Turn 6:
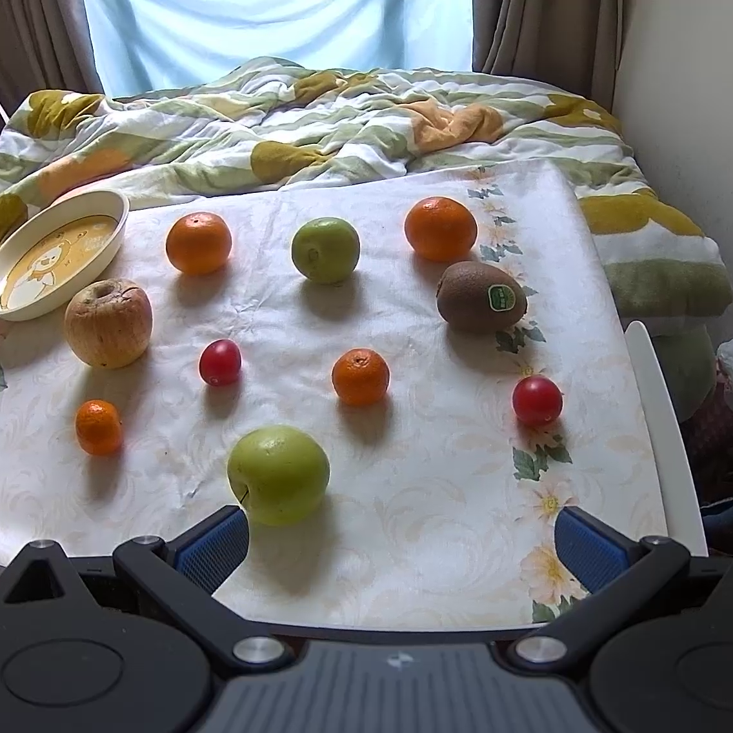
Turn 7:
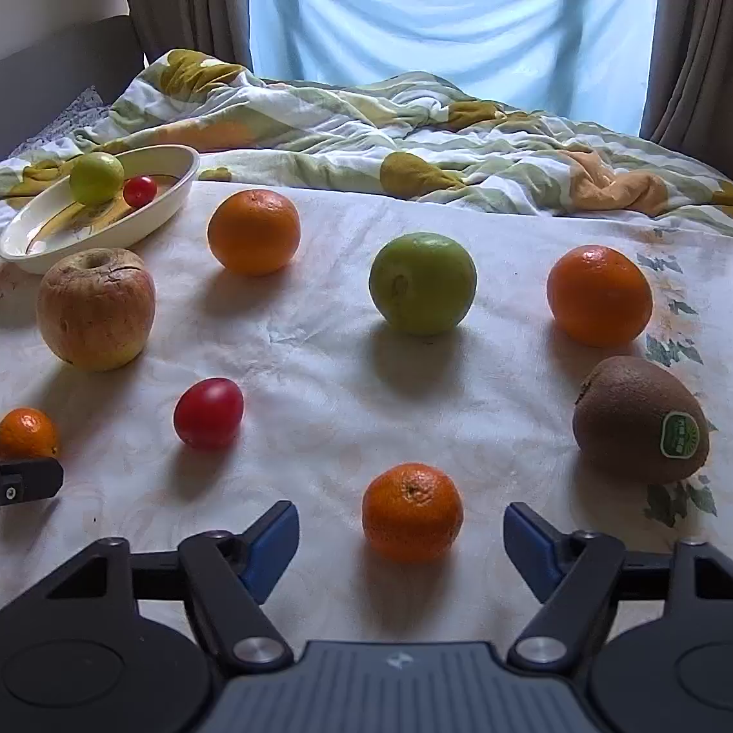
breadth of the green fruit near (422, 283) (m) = 0.053
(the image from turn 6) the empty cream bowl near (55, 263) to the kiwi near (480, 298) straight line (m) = 0.434
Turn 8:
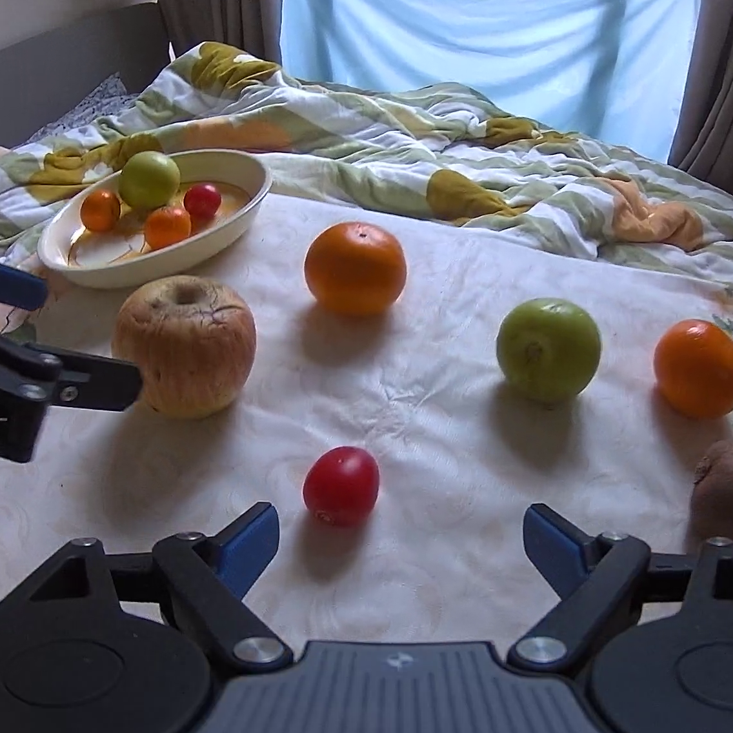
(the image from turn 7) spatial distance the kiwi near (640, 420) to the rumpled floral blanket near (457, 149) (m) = 0.859
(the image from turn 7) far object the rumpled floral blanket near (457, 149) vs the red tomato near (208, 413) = rumpled floral blanket
